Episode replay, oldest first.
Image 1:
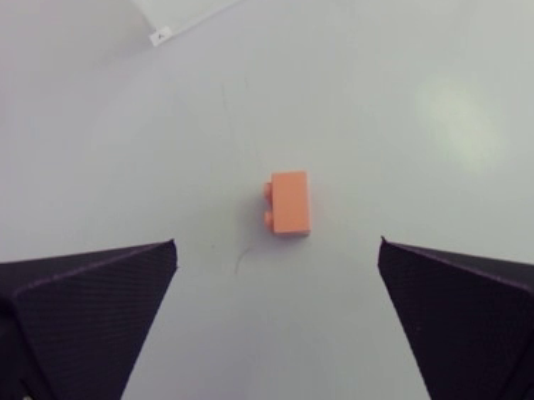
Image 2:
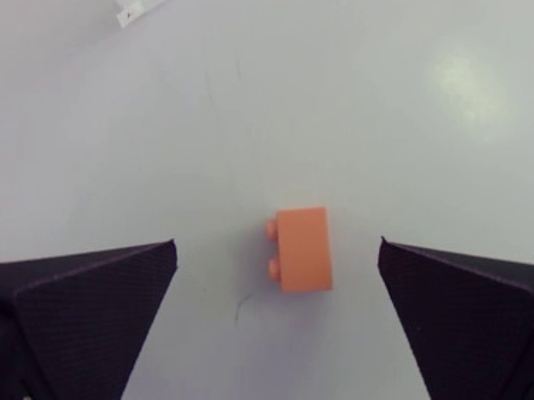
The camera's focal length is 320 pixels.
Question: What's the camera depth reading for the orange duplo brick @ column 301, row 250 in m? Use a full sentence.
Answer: The distance between the lens and the orange duplo brick @ column 301, row 250 is 0.115 m.

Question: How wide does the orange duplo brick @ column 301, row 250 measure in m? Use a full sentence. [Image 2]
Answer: The orange duplo brick @ column 301, row 250 measures 0.021 m across.

